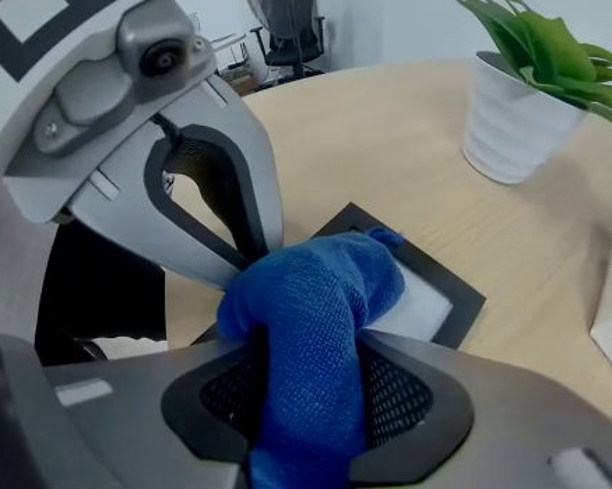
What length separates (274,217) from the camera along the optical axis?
0.112m

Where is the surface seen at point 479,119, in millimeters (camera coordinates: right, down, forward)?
(146, -104, 127)

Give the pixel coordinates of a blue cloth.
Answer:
[313, 295]

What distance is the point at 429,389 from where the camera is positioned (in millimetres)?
53

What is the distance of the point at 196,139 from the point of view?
0.271ft

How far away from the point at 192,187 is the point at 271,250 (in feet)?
0.547

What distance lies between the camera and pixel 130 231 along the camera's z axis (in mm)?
72

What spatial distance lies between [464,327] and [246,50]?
272.1 cm

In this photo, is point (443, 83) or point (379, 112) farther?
point (443, 83)

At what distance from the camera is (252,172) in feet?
0.338

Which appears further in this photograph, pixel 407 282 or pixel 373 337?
pixel 407 282

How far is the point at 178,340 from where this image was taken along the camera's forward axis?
5.44 inches

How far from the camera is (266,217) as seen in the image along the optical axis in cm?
10.9

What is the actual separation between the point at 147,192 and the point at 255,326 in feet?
0.254

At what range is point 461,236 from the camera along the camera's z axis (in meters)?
0.136

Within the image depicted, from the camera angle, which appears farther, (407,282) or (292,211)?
(292,211)

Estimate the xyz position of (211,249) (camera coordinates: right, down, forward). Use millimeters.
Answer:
(-42, 3, 91)

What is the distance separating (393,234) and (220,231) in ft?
0.461
